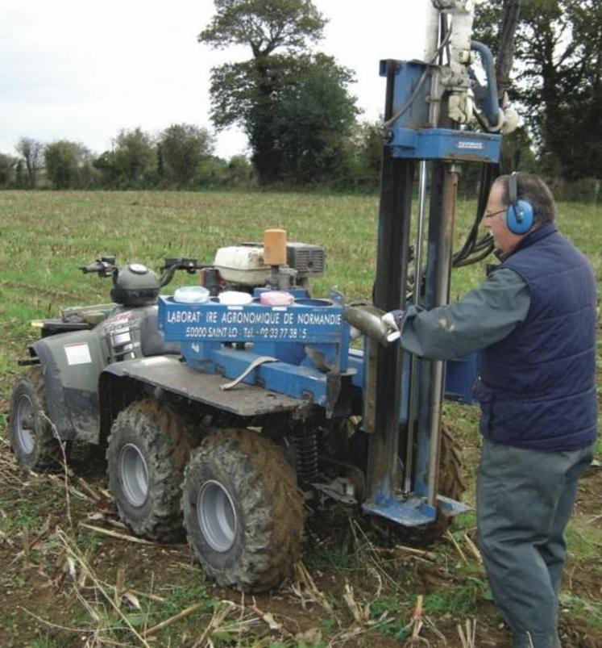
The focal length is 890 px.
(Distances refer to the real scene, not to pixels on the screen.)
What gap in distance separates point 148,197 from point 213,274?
31.7 meters

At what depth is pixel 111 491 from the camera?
186 inches

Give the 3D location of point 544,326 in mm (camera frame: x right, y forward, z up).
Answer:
(882, 3240, -9)

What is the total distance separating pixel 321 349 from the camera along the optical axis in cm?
402

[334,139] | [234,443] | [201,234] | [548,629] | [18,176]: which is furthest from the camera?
[18,176]

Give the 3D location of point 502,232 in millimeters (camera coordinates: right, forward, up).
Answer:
(769, 3414, 348)

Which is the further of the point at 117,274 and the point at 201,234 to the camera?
the point at 201,234

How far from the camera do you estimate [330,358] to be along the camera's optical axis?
399 cm

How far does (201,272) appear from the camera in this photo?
5.10m

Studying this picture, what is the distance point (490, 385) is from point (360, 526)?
1.43 meters

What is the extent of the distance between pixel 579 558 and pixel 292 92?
47.5 meters

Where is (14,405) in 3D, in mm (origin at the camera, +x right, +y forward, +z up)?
(-1826, 5707, -520)

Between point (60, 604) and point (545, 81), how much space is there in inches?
1448

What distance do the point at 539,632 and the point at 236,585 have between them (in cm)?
129

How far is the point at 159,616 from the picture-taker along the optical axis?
372cm

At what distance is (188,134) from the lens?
2148 inches

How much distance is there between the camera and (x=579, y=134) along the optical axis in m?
36.0

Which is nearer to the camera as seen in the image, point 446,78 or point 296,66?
point 446,78

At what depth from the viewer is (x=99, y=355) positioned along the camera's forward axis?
538cm

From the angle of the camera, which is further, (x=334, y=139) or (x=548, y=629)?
(x=334, y=139)

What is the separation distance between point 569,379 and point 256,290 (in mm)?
1787

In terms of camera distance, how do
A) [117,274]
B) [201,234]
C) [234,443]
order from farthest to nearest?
[201,234] > [117,274] > [234,443]

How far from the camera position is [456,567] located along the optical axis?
4.23 m
